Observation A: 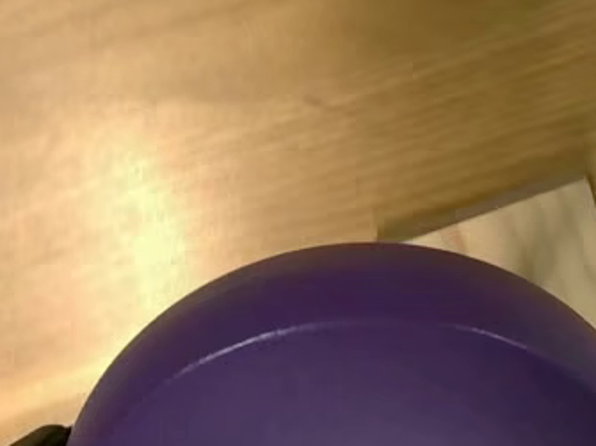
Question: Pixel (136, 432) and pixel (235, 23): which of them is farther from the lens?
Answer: Pixel (235, 23).

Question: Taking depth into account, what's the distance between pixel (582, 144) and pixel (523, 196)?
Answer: About 3 centimeters.

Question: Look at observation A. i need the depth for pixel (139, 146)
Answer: About 27 centimeters.

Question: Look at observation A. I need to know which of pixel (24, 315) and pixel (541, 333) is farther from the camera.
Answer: Pixel (24, 315).

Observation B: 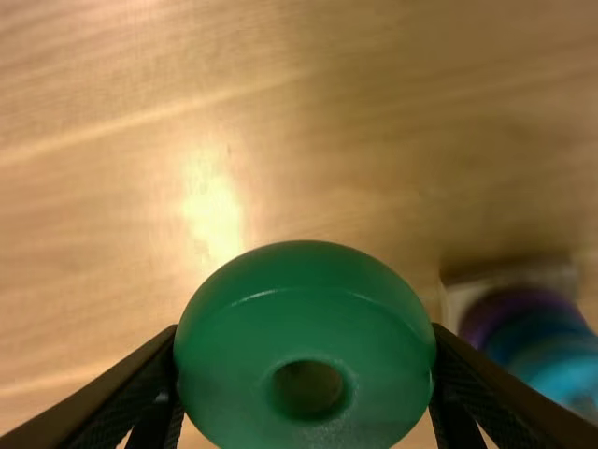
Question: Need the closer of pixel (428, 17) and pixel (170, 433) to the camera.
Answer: Pixel (170, 433).

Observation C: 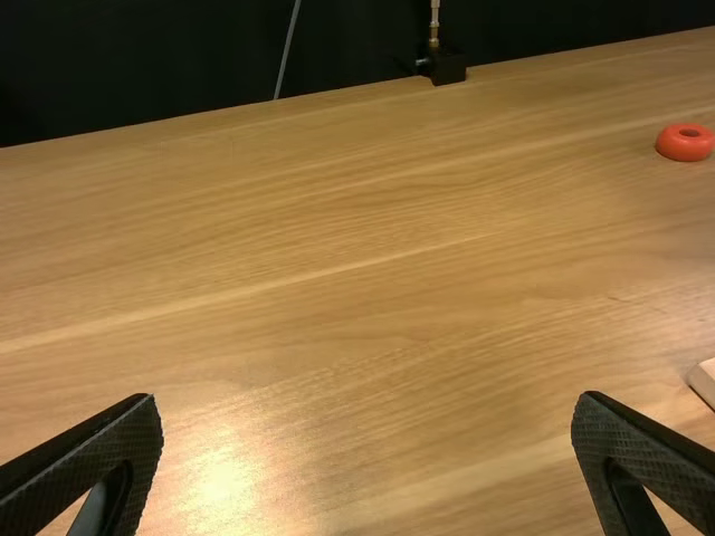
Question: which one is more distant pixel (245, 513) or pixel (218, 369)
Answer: Pixel (218, 369).

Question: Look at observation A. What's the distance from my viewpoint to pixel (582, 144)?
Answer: About 26 centimeters.

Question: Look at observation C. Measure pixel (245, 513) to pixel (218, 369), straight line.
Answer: About 9 centimeters.

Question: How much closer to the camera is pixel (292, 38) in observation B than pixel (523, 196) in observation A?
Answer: 6 centimeters.

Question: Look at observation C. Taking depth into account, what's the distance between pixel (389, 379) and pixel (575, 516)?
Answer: About 11 centimeters.

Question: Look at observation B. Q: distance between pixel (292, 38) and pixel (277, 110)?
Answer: About 4 centimeters.

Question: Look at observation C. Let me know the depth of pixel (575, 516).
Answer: About 19 centimeters.

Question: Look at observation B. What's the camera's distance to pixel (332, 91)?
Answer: About 21 centimeters.

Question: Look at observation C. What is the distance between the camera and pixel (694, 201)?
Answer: About 35 centimeters.

